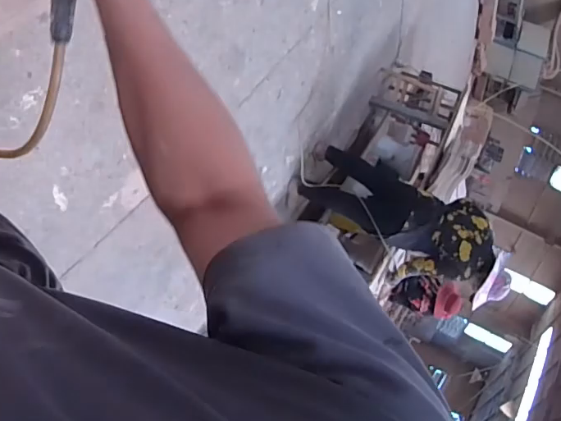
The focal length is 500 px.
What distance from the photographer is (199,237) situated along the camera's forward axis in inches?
14.34

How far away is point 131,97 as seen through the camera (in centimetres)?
36.1

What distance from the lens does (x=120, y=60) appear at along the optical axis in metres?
0.360

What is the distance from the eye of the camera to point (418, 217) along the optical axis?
3.279 metres

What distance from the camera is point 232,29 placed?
2.143 meters

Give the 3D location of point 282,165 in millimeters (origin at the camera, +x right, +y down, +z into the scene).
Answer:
(13, -285, 3249)

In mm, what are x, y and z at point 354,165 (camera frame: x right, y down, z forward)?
(624, -350, 4184)

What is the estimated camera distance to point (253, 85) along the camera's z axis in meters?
2.460

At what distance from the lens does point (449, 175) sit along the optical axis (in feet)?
12.193

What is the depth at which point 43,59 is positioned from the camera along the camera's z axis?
52.96 inches

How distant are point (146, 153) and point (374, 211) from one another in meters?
3.233

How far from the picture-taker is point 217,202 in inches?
14.16

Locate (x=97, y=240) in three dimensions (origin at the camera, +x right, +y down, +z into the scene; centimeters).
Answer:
(-72.1, 13.1, 191.5)
